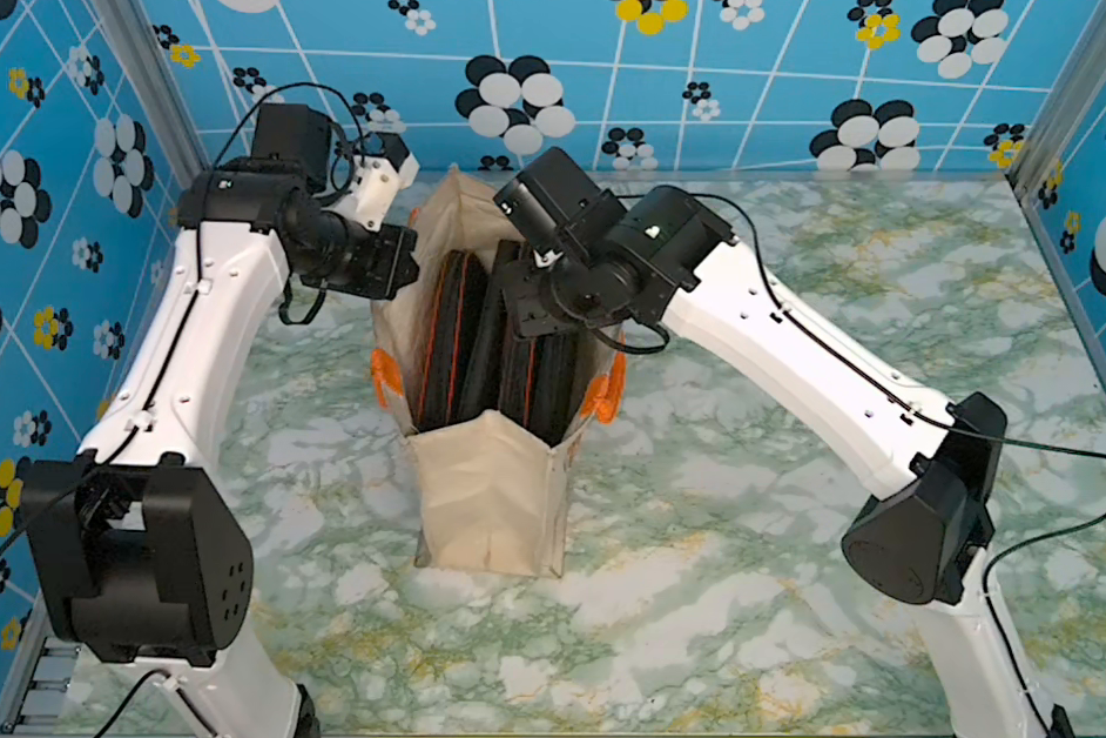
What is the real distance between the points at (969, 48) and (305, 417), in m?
0.938
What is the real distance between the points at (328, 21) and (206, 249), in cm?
59.5
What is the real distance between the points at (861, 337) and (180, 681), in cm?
81.8
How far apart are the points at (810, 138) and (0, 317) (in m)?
1.012
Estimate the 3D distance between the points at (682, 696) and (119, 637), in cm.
52.6
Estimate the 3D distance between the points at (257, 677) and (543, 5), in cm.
77.9
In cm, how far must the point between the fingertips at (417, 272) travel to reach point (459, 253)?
9.0
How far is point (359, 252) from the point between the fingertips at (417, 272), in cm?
12.3
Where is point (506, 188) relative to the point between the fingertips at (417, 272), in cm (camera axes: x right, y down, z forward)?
10.1, -6.5, -22.3
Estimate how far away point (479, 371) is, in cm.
83.5
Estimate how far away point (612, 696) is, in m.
0.804
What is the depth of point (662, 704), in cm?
80.4
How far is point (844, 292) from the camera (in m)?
1.101
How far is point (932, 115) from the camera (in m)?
1.189
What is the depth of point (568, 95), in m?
1.174
